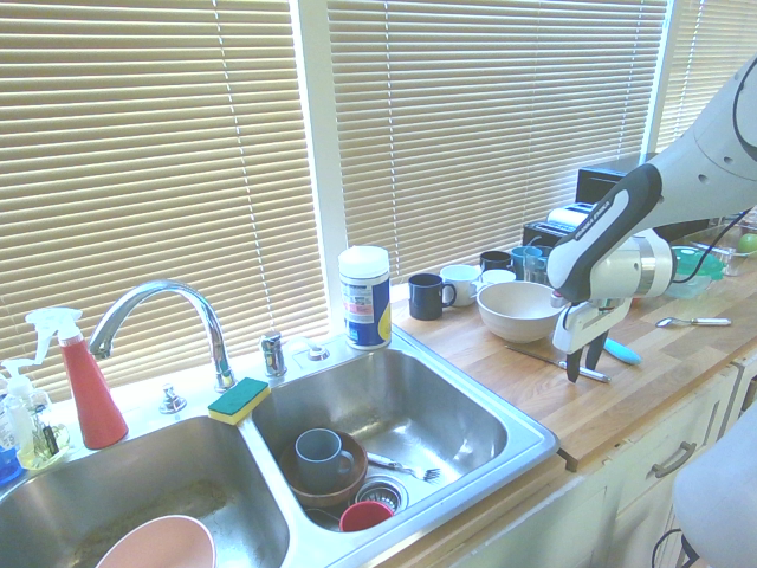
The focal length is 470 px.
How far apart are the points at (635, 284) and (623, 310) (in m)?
0.239
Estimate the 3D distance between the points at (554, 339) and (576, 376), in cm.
11.8
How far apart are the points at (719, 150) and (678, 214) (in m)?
0.085
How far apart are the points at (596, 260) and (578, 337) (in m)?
0.218
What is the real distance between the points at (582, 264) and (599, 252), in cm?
3.4
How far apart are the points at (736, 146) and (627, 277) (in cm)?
25.2
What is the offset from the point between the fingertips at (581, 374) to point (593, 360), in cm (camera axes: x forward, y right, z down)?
0.8, 2.7, -2.6
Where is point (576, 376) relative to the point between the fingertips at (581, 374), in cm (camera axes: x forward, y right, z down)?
-3.8, -2.5, -0.3
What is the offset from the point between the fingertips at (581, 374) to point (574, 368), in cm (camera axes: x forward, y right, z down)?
-5.0, -3.5, -2.1
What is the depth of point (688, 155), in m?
0.496
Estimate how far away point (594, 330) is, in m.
0.833
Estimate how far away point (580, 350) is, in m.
0.843
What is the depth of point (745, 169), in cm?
45.5
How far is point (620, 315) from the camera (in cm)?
88.2
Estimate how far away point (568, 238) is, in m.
0.676
